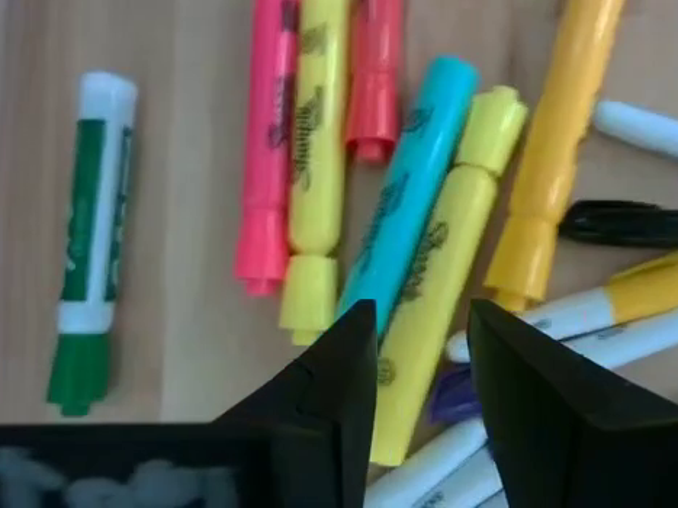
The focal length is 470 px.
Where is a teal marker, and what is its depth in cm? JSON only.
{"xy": [436, 118], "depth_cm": 15.2}
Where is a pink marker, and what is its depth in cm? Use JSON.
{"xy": [262, 259], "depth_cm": 15.3}
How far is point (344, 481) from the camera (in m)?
0.065
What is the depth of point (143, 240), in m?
0.175
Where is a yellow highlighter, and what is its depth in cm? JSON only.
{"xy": [413, 341], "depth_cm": 14.4}
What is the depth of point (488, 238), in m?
0.156
